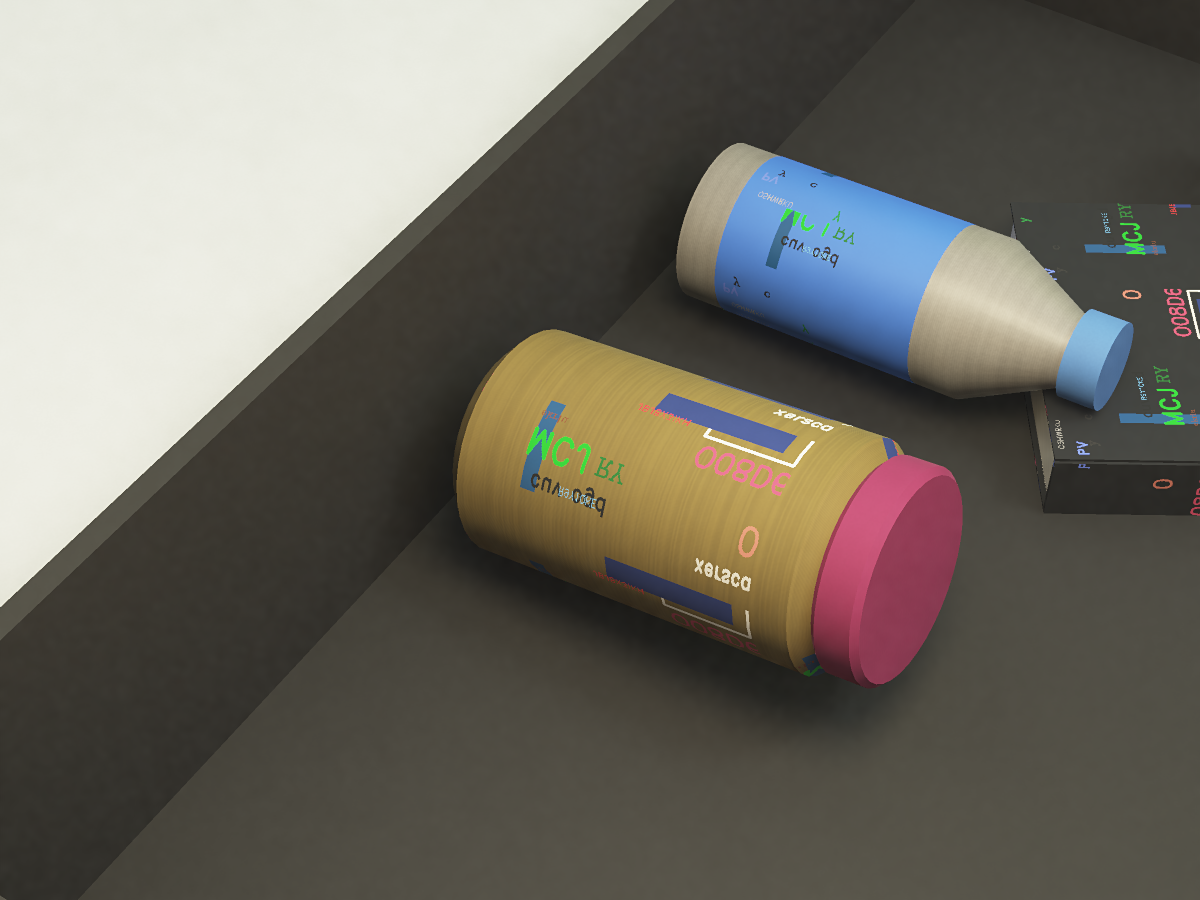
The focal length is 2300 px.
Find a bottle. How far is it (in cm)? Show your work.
Location: (890, 283)
Opposite edges: (689, 206), (1122, 371)
Size in pixels = √((1122 - 689)² + (371 - 206)²) = 463 px
Physical size ≈ 15.1 cm
Distance = focal length · physical size / size in pixels = 2300 · 15.1 / 463 = 75.0 cm
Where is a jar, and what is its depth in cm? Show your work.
Location: (709, 506)
Opposite edges: (460, 427), (947, 590)
Size in pixels = √((947 - 460)² + (590 - 427)²) = 514 px
Physical size ≈ 15.0 cm
Distance = focal length · physical size / size in pixels = 2300 · 15.0 / 514 = 67.1 cm
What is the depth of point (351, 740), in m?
0.681
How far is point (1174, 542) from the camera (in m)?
0.738
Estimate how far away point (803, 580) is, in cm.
62.6
